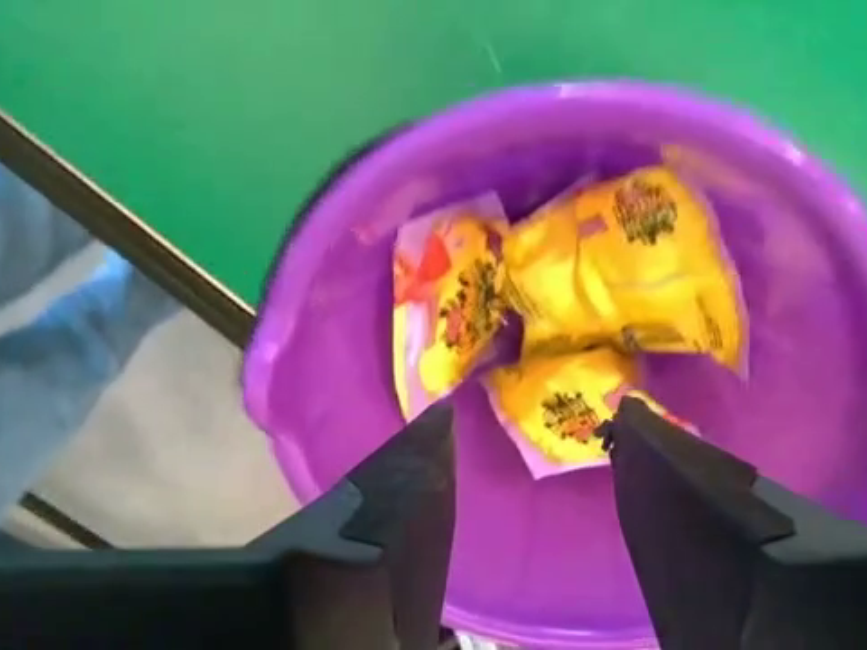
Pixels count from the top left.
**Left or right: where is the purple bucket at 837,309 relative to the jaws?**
Easy: right.

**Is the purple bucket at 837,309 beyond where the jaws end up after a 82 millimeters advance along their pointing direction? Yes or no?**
no

